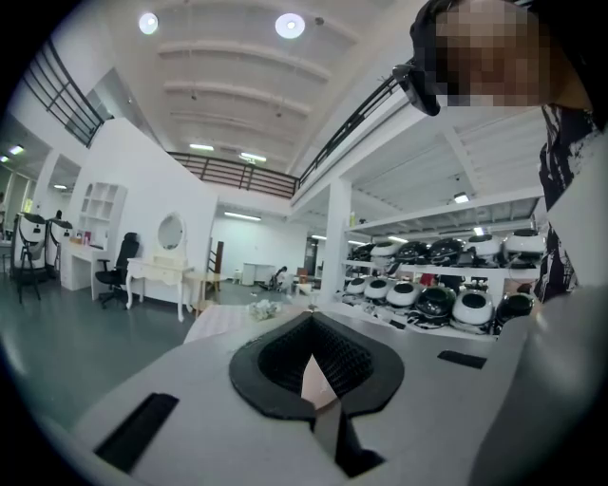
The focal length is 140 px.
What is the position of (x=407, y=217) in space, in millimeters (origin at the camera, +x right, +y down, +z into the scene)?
(853, -210, 1095)

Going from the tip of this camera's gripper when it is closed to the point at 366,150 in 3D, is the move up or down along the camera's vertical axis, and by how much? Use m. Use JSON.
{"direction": "up", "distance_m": 1.152}

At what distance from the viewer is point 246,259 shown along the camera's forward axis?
4898 millimetres

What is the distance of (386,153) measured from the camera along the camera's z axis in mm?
1356

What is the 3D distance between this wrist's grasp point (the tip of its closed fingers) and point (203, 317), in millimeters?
944

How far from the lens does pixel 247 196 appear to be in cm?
385.5

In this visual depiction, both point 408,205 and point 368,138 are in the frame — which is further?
point 408,205

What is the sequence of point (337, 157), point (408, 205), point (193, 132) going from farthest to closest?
point (193, 132) → point (408, 205) → point (337, 157)

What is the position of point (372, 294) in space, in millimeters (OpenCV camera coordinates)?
(658, 541, 1352)

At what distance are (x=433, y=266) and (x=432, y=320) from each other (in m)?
0.394

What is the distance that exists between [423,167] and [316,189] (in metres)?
1.885

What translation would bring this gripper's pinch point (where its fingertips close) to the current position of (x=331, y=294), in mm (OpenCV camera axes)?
(301, 671, 1778)

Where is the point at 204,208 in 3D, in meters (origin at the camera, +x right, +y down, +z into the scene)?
(-1.801, -0.587, 2.144)

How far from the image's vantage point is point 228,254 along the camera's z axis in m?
4.658

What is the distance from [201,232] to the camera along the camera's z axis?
2.122 m

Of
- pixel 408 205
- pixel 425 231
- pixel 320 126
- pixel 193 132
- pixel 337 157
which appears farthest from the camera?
pixel 193 132

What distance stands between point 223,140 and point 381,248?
7708 mm

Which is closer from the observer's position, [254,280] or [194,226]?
[194,226]

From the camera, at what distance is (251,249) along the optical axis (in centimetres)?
498.8

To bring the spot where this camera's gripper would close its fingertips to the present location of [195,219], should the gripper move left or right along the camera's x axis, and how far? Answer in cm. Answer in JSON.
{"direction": "left", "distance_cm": 194.5}

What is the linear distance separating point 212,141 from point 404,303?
28.011 ft

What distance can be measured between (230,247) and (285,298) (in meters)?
2.703

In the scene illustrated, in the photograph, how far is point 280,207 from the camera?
13.932 ft

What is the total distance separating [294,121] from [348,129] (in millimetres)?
3656

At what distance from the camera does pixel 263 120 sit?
4.464m

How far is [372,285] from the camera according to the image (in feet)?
4.763

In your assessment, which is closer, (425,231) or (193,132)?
(425,231)
